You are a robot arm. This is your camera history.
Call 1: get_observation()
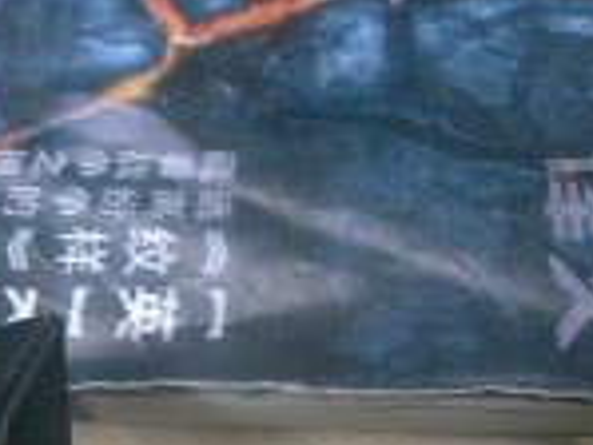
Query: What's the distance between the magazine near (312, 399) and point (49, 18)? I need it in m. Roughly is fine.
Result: Approximately 0.07 m.
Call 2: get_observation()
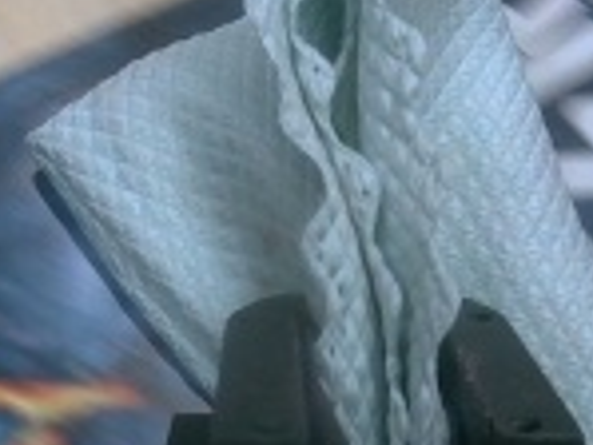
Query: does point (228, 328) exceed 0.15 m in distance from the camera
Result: No.
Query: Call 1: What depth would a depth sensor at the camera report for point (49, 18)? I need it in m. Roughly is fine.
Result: Approximately 0.14 m.
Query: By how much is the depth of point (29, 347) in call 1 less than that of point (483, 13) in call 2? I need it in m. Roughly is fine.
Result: 0.03 m.
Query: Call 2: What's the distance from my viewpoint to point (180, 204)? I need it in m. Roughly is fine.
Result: Approximately 0.10 m.
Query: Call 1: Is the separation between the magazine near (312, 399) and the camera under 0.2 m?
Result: Yes.
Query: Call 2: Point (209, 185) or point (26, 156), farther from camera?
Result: Point (26, 156).
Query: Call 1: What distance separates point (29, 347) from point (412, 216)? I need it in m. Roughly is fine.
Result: Approximately 0.06 m.
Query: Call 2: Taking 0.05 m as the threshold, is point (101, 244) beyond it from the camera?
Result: Yes.
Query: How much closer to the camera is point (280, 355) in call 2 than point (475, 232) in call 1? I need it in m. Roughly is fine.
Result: 0.04 m.
